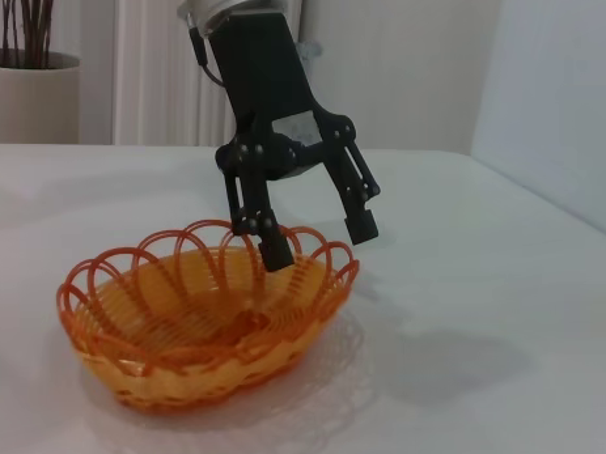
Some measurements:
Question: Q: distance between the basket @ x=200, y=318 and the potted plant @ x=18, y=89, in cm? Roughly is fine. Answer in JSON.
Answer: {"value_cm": 176}

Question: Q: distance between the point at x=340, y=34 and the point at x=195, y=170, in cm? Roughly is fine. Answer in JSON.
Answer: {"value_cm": 102}

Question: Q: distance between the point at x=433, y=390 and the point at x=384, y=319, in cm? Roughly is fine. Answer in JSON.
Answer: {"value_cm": 8}

